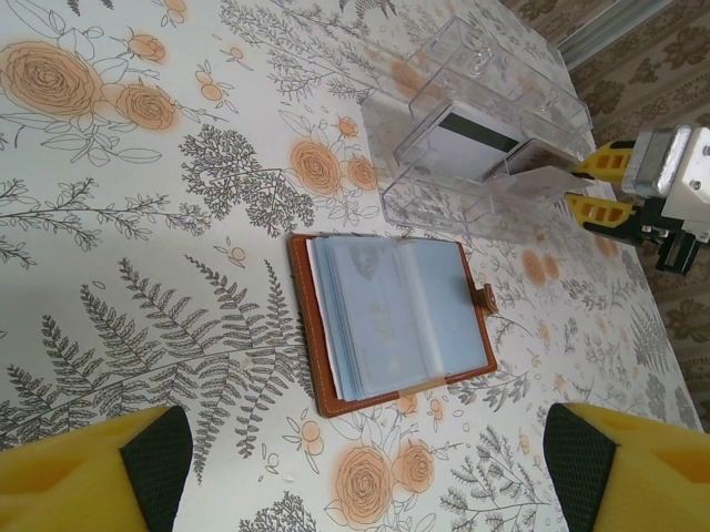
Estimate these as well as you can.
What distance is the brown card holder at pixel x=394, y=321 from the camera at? 26.8cm.
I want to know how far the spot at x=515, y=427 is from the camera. 33.0cm.
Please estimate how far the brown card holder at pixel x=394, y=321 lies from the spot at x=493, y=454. 12.8cm.
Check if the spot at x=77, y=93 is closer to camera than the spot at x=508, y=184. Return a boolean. True
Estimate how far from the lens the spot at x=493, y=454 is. 30.3cm.
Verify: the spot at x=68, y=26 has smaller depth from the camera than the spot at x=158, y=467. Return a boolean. False
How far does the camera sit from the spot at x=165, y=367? 18.9cm.
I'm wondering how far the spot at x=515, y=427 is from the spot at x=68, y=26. 37.8cm.
